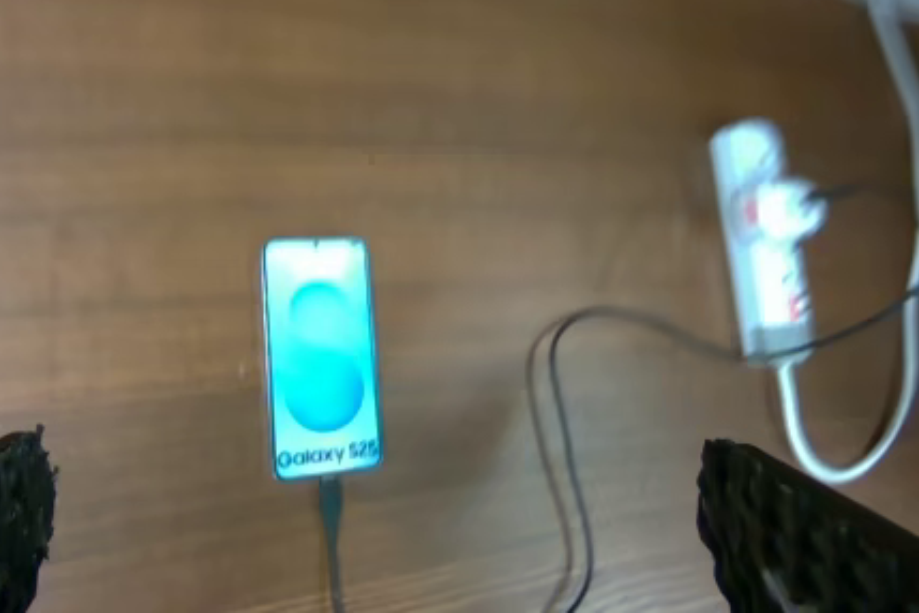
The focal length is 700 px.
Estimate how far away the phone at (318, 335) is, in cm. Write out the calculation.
Actual size ≈ 14.7 cm
Endpoints: (313, 238), (327, 474)
Apparent size = √((327 - 313)² + (474 - 238)²) = 236 px
Distance from the camera = focal length · actual size / apparent size = 700 · 14.7 / 236 = 43.6 cm
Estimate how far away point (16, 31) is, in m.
0.41
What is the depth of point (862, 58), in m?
0.74
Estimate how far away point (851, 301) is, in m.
0.65
